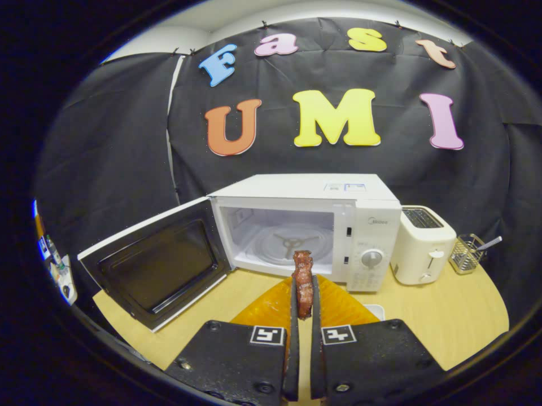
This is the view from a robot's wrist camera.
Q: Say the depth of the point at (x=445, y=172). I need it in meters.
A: 0.472
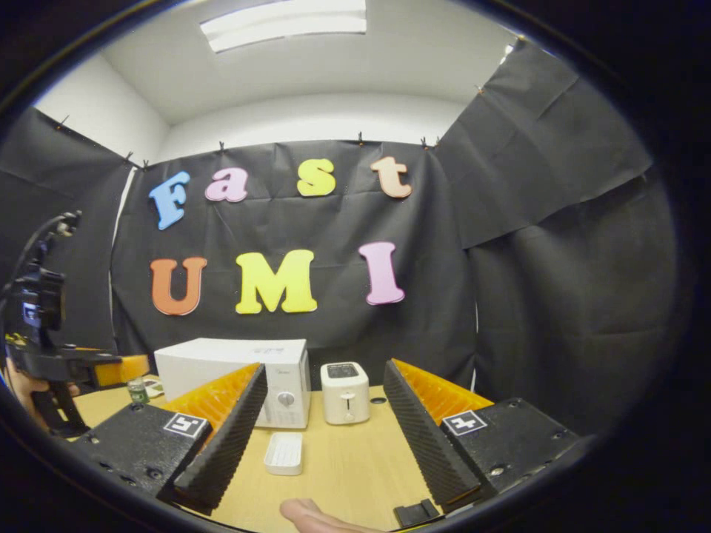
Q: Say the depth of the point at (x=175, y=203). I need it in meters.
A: 0.904
